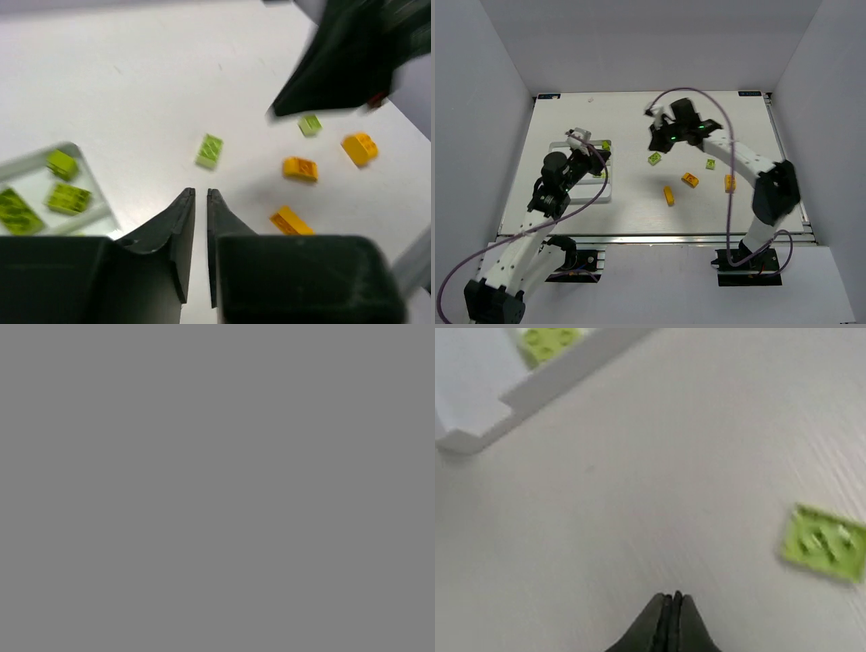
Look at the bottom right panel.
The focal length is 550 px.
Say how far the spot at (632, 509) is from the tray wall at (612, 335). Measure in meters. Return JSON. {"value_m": 0.103}
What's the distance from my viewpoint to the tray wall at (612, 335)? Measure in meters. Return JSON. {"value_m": 0.335}
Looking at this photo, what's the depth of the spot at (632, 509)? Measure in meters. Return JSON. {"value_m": 0.344}
